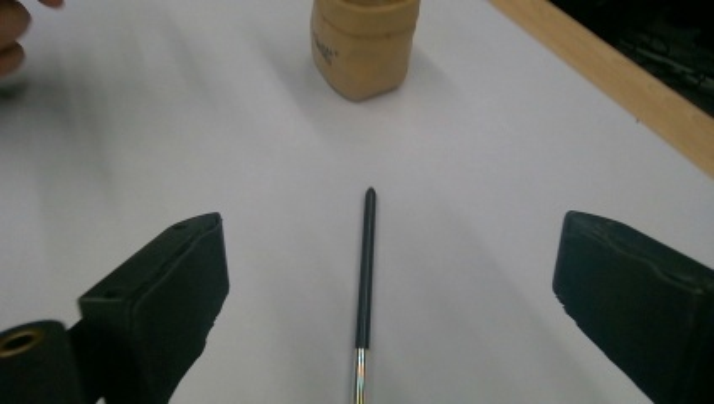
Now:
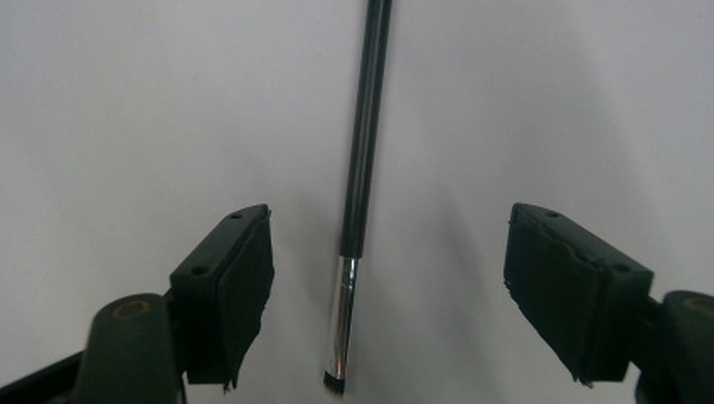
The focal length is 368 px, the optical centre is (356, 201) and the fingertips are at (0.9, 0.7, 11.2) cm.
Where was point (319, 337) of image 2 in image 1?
out of view
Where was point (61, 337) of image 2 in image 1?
out of view
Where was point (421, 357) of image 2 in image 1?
out of view
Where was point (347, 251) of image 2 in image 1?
[359, 343]
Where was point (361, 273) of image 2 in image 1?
[370, 362]
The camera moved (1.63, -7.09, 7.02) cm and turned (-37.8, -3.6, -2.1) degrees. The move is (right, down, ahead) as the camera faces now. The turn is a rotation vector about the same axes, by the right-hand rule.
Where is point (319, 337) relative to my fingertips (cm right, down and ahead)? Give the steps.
In image 1: out of view, so can't triangulate
Depth ≈ 12.5 cm
Right of the camera = (x - centre x) * depth / focal length = (319 - 356) * 12.5 / 368 = -1.3 cm
Down from the camera = (y - centre y) * depth / focal length = (337 - 201) * 12.5 / 368 = 4.6 cm
From the fingertips = (right, down, depth) - fingertips = (-1.3, 4.6, 12.5) - (0.9, 0.7, 11.2) = (-2.2, 3.9, 1.3) cm
Between the fingers? no
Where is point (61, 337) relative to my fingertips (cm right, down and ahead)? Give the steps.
In image 1: out of view, so can't triangulate
Depth ≈ 12.3 cm
Right of the camera ≈ -10.0 cm
Down from the camera ≈ 4.6 cm
From the fingertips = (right, down, depth) - fingertips = (-10.0, 4.6, 12.3) - (0.9, 0.7, 11.2) = (-10.9, 3.9, 1.1) cm
Between the fingers? no
